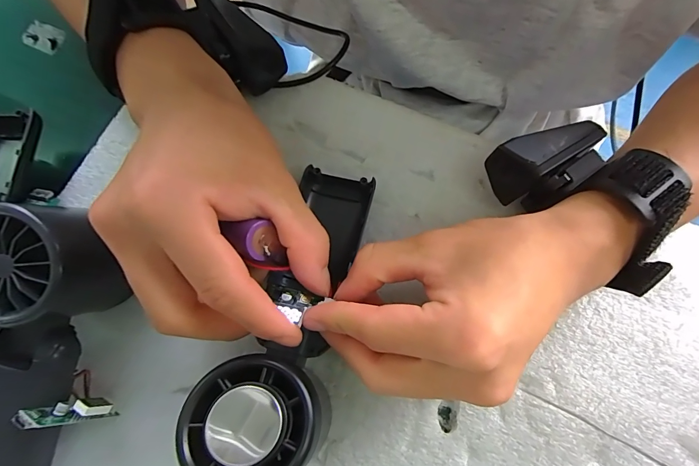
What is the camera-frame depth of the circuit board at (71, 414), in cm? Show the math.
Edges: (12, 421), (111, 402)
Actual span across the line of sight ≈ 4.7 cm
Apparent span = √((111 − 12)² + (421 − 402)²) = 101 px
Focal length ≈ 360 px
Distance = focal length × actual span / apparent span = 360 × 4.7 / 101 = 16.8 cm
